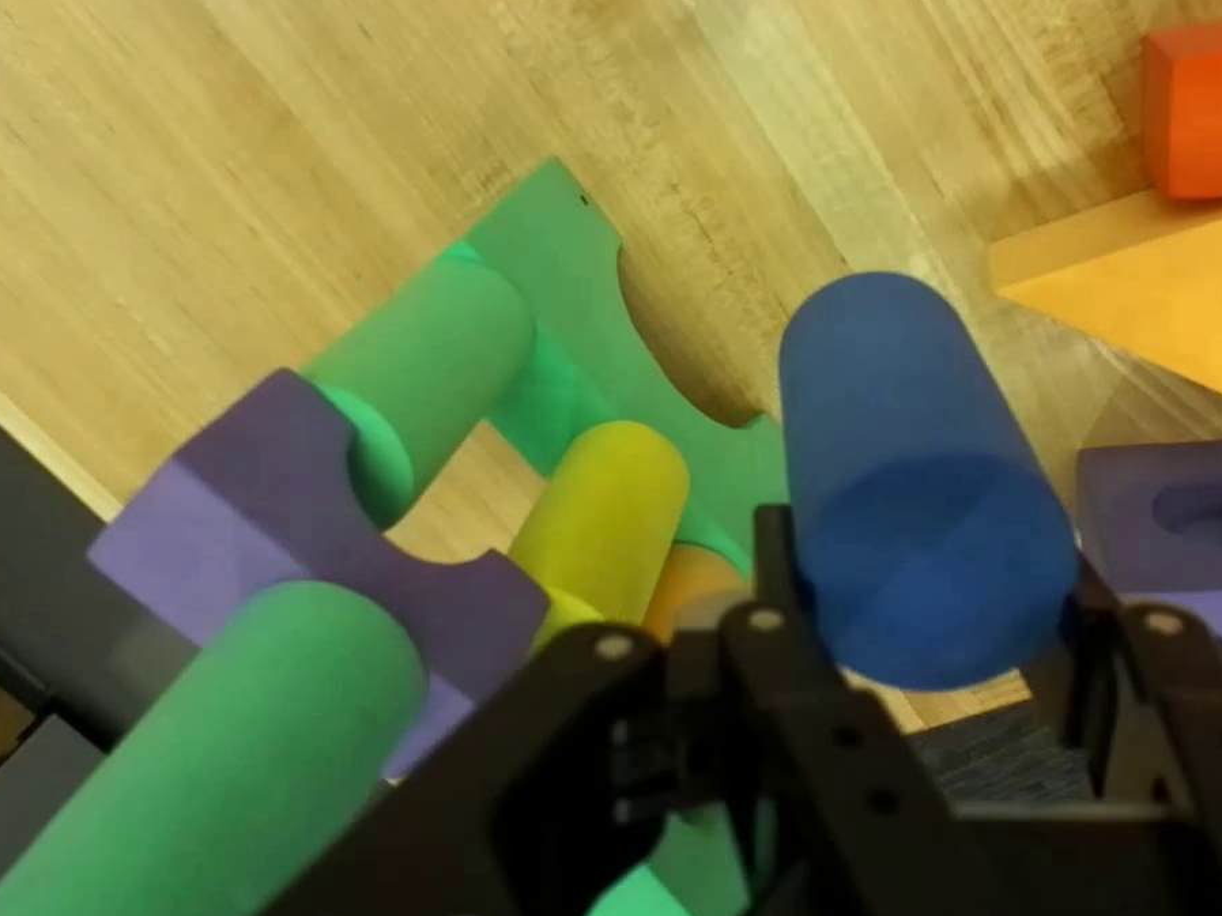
Is the blue foam-looking cylinder located at (927, 512) narrow enough relative to a 5 cm gripper opening? Write 1 for yes and 0 for no.
=> 1
Tell me if the blue foam-looking cylinder located at (927, 512) is up or down from the green block located at (232, 784) in this photo.
=> Up
Moving the blue foam-looking cylinder located at (927, 512) horizontally to reach the green block located at (232, 784): right or left?
=> Left
